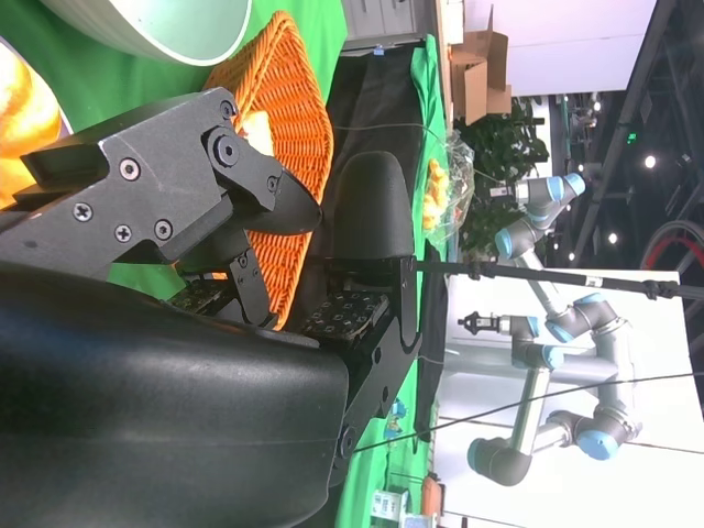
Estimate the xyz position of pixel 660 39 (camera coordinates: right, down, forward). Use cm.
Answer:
(289.2, -213.4, 403.9)

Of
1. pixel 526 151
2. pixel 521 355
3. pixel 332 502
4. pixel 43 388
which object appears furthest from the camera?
pixel 526 151

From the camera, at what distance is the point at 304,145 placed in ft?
1.827

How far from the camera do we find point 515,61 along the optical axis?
103.16 inches

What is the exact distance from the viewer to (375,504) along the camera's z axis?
30.80 inches

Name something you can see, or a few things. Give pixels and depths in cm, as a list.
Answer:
- basket (288, 132): 55.2 cm

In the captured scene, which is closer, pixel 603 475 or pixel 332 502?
pixel 332 502

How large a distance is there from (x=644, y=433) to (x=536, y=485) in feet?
1.488

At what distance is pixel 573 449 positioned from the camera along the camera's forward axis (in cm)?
157.4

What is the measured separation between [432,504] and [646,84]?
485.6 centimetres

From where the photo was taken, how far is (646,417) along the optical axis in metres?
1.629

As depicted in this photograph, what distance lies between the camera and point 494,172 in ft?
15.643

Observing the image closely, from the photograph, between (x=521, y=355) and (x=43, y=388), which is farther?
(x=521, y=355)

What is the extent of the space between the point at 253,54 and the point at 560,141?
5385 mm

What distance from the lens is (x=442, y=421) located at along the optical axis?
1.820 metres

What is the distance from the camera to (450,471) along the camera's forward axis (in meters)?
1.722

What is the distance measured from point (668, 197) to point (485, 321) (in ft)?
13.603

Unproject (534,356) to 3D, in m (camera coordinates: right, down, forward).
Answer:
(0.577, 0.307, 1.391)
